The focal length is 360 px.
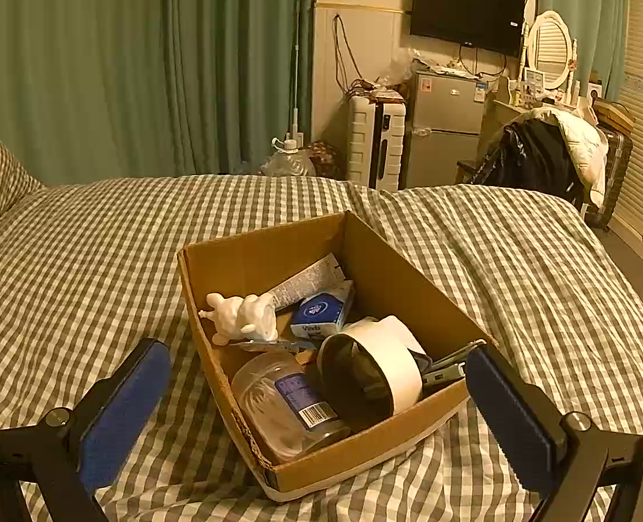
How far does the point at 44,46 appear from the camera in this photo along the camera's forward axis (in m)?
0.759

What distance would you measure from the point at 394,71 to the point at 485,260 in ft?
5.826

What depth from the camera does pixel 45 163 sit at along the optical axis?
36.34 inches

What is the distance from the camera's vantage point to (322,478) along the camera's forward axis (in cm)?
19.9

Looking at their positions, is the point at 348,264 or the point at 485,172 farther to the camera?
the point at 485,172

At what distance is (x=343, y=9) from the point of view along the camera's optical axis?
165.9 cm

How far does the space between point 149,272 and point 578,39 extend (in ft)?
8.689

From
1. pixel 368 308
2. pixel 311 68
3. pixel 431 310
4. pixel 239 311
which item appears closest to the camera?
pixel 431 310

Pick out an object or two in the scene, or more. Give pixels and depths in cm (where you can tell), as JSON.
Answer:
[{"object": "cardboard box", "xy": [377, 280], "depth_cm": 35.1}, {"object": "white figurine", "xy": [241, 317], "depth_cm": 32.4}, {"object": "tube", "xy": [308, 283], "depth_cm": 37.9}, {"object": "blue tissue pack", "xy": [322, 311], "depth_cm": 34.9}, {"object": "clear plastic jar", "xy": [288, 400]}]

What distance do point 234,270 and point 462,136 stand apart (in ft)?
5.666

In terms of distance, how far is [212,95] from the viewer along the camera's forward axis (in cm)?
195.1

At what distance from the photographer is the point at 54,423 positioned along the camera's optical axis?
0.183 feet

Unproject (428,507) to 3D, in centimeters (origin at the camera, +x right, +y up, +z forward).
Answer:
(8.2, -19.2, 21.8)

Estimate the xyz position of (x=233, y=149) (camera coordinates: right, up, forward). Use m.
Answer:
(-0.561, 0.708, 2.152)

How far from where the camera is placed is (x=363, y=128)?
1.653 metres

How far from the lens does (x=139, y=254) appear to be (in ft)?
1.490

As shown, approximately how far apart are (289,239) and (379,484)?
0.789 feet

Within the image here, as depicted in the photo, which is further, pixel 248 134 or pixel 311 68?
pixel 248 134
